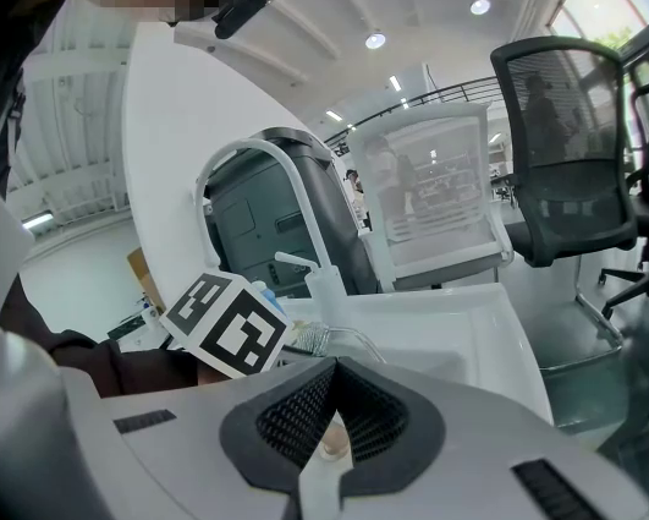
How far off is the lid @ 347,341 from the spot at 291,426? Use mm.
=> Around 221 mm.
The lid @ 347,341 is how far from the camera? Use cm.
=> The camera is 27.2 cm from the lid @ 347,341.
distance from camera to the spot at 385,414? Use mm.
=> Close to 60 mm.
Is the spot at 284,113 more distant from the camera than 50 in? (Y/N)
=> Y
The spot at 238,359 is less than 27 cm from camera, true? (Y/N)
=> Y
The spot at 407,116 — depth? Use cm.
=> Roughly 39.8 cm from the viewpoint.
